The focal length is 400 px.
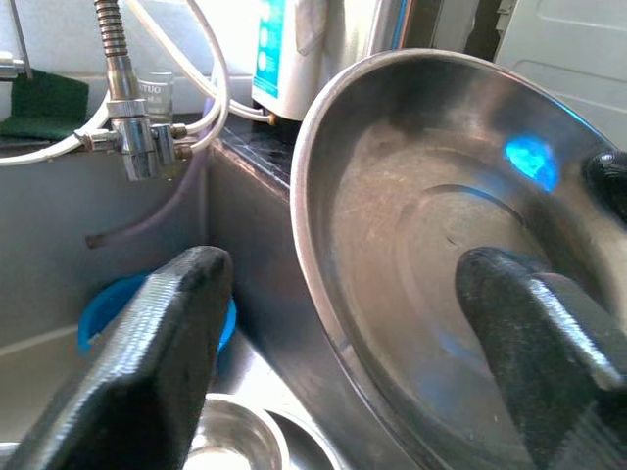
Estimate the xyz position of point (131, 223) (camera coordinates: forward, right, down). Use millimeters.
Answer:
(445, -212, -11)

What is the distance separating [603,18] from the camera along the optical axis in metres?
0.470

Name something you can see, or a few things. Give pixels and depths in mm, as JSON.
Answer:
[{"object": "smaller steel bowl", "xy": [231, 431], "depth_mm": 361}]

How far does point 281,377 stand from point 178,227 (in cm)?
22.0

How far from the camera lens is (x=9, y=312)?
0.410 meters

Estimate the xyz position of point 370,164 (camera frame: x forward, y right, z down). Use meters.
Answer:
(0.161, 0.022, -0.028)

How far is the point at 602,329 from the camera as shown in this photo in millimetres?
63

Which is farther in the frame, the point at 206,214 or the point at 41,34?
the point at 206,214

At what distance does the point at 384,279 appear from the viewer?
140 mm

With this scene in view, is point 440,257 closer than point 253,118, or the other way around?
point 440,257

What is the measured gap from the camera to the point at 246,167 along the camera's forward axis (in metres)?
0.395

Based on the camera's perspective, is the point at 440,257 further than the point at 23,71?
No

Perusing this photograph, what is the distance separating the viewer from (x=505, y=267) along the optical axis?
0.278 feet

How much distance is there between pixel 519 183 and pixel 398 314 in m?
0.108

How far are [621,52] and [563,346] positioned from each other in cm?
56.5

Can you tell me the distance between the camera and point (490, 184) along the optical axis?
0.189m

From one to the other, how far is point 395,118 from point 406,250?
60 millimetres

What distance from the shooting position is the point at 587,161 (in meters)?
0.189
